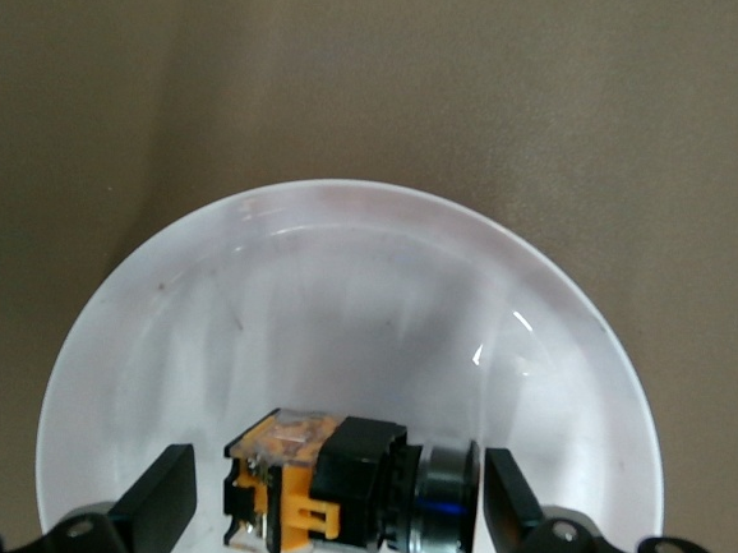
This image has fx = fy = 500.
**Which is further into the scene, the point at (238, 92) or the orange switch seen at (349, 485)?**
The point at (238, 92).

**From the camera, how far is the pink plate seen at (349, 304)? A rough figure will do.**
153mm.

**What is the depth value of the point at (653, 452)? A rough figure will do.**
131mm.

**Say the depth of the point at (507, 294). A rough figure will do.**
143mm.

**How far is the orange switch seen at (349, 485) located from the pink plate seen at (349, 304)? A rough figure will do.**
53mm.

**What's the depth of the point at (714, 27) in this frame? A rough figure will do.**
139mm.

